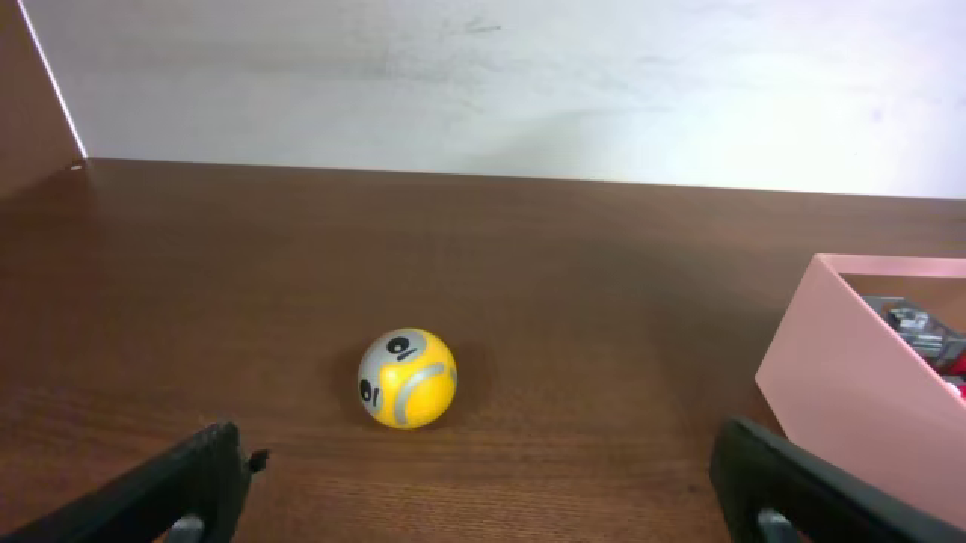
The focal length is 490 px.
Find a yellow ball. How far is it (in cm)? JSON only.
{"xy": [408, 368], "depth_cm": 27.4}
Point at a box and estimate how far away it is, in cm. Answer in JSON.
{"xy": [867, 408], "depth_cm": 20.8}
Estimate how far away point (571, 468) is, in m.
0.279
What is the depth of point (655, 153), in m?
0.593
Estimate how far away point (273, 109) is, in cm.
59.2
